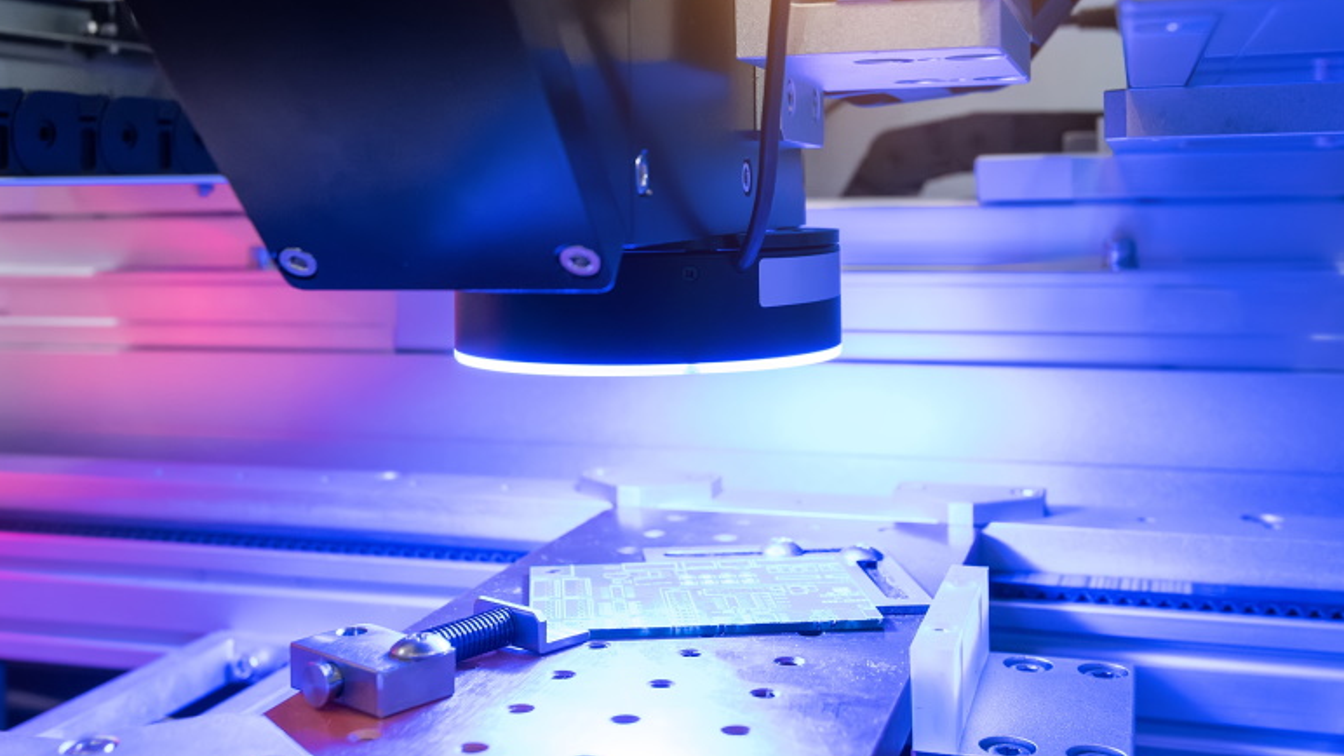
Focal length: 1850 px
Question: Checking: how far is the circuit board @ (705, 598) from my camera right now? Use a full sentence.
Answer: Along the camera's viewing axis, the circuit board @ (705, 598) is 49.5 cm out.

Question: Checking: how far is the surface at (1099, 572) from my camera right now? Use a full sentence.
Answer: Along the camera's viewing axis, the surface at (1099, 572) is 53.8 cm out.

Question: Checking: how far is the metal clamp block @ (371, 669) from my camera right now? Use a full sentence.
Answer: Along the camera's viewing axis, the metal clamp block @ (371, 669) is 42.2 cm out.

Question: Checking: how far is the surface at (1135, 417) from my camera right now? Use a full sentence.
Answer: Along the camera's viewing axis, the surface at (1135, 417) is 61.6 cm out.

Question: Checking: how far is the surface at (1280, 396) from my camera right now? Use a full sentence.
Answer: Along the camera's viewing axis, the surface at (1280, 396) is 60.2 cm out.

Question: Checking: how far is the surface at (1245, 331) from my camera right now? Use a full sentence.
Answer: Along the camera's viewing axis, the surface at (1245, 331) is 61.1 cm out.

